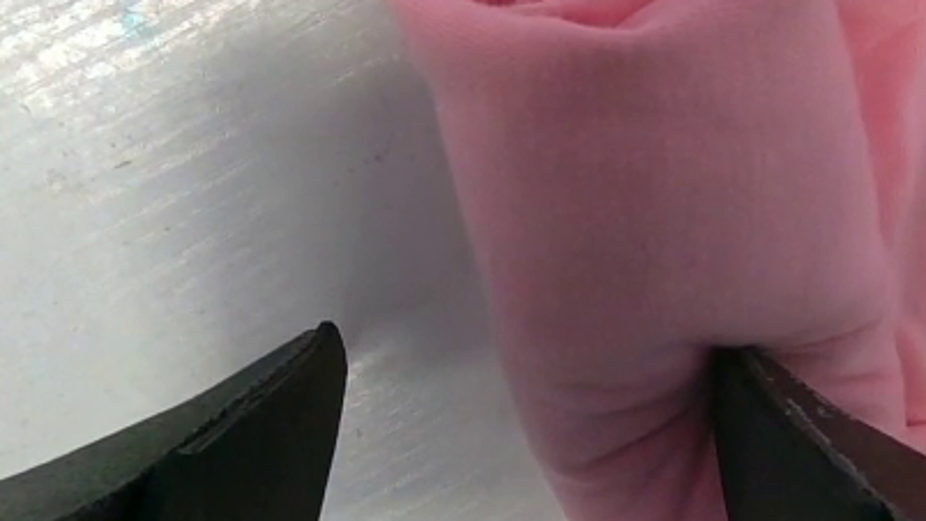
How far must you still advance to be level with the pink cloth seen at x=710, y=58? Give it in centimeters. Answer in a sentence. The forward offset of the pink cloth seen at x=710, y=58 from the gripper's fingertips along the gripper's axis is 1.4 centimeters.
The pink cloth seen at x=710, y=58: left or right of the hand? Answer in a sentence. In the photo, the pink cloth seen at x=710, y=58 is found to the right of the gripper.
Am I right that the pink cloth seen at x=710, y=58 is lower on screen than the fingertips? No.
